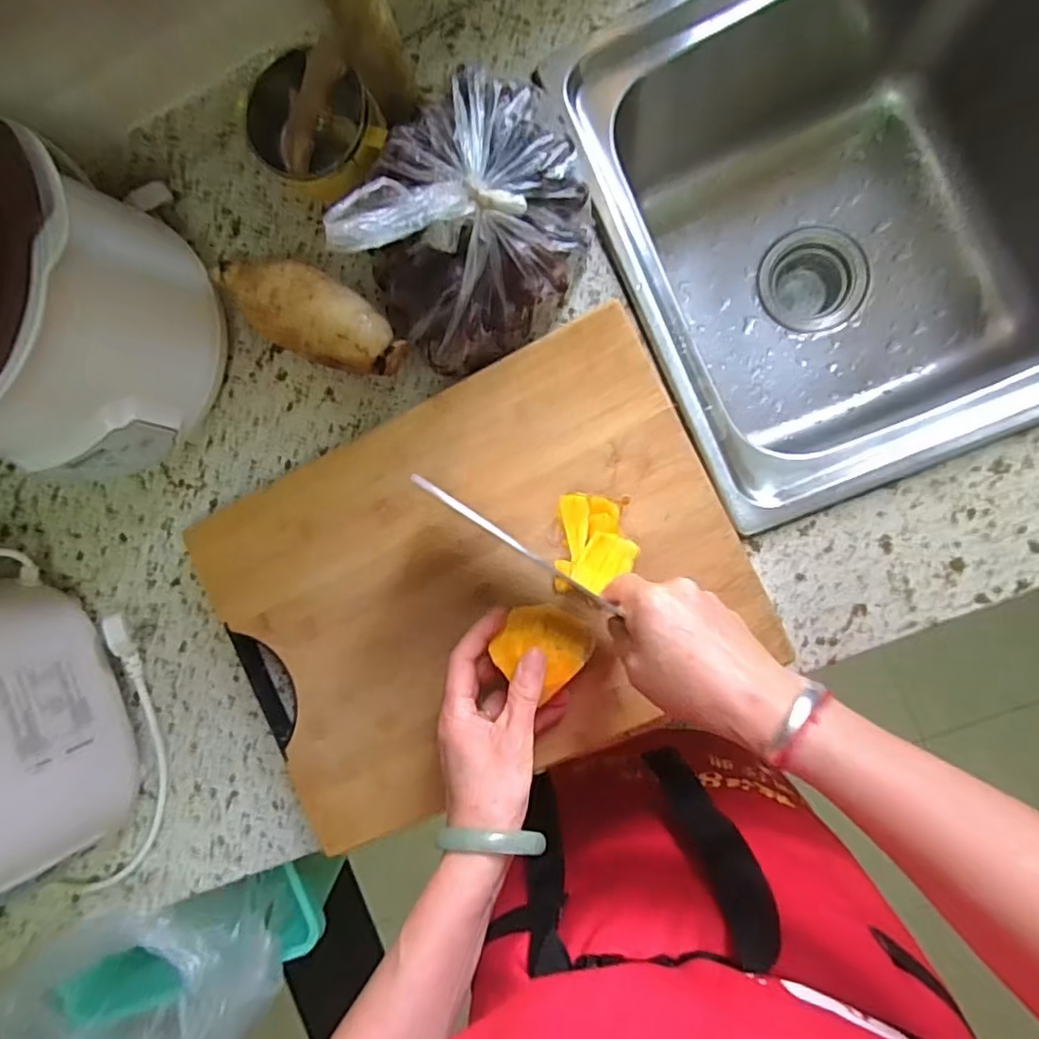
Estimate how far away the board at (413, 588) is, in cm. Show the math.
Edge pixels: (287, 773), (745, 549)
True size ≈ 40.0 cm
Size in pixels = sqrt((745 - 287)^2 + (773 - 549)^2) = 510 px
Focal length ≈ 620 px
Depth = focal length * true size / size in pixels = 620 * 40.0 / 510 = 48.6 cm
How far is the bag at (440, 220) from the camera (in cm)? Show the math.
Edge pixels: (386, 310), (570, 138)
True size ≈ 17.5 cm
Size in pixels = sqrt((570 - 386)^2 + (310 - 138)^2) = 252 px
Depth = focal length * true size / size in pixels = 620 * 17.5 / 252 = 43.1 cm
